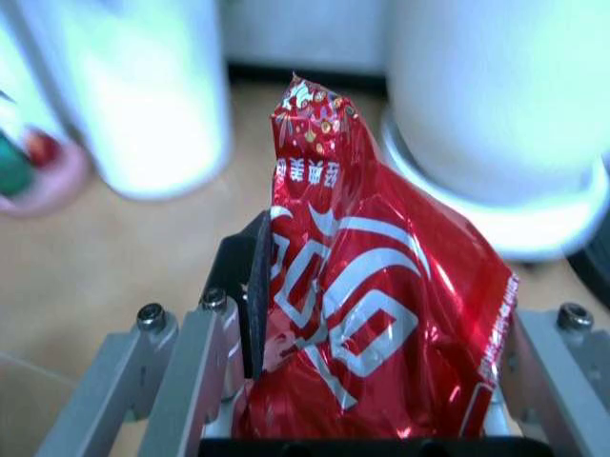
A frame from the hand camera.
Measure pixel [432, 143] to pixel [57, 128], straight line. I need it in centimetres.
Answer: 92.2 centimetres
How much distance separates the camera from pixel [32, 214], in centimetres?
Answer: 69.6 centimetres
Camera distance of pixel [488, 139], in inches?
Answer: 16.6 inches
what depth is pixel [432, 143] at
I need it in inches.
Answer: 19.3 inches
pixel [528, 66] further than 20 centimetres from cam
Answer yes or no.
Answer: yes
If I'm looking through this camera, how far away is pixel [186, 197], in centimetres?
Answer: 72.4 centimetres
